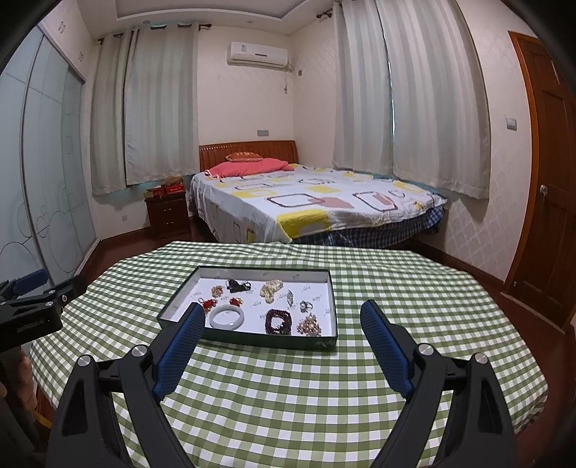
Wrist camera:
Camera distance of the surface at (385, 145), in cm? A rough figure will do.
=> 165 centimeters
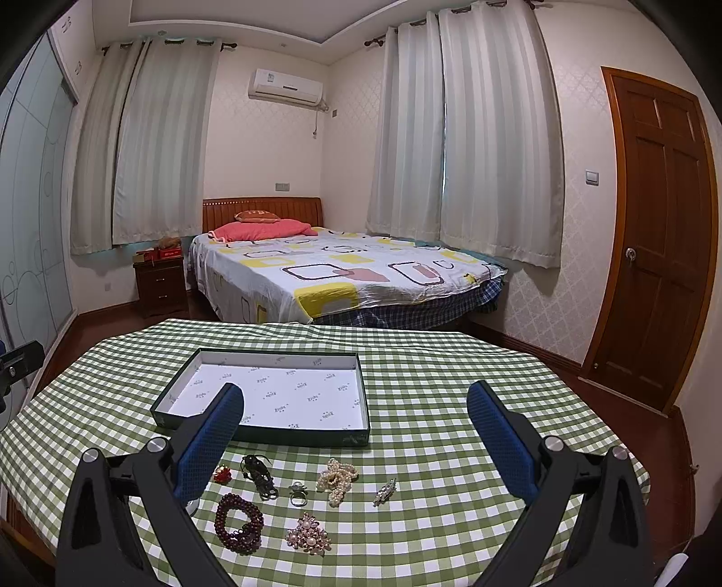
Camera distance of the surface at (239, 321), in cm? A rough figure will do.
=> 121 centimeters
